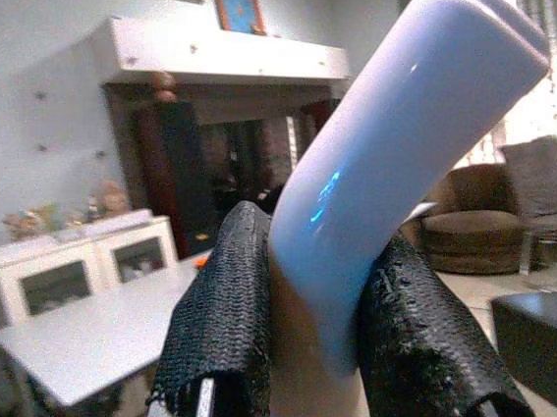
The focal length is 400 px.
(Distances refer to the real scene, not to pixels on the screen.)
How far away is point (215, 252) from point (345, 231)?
25 mm

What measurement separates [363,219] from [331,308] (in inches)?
0.69

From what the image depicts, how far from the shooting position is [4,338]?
1004 mm

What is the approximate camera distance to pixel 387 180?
68mm

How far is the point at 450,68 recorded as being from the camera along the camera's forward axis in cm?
6.4

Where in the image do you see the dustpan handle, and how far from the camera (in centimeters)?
(398, 150), 6.7 centimeters

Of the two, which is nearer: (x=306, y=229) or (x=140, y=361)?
(x=306, y=229)

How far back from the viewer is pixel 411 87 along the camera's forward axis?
0.07 meters

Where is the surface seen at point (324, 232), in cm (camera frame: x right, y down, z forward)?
(0.8, 0.4, 7.0)

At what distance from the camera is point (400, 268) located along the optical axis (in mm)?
68

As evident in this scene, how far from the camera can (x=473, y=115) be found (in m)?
0.07

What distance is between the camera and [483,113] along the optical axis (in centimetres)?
6.7

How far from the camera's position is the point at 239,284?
0.07 meters

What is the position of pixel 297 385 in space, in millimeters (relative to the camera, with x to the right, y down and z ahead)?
(4, 35, 80)

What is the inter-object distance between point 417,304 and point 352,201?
0.02 meters
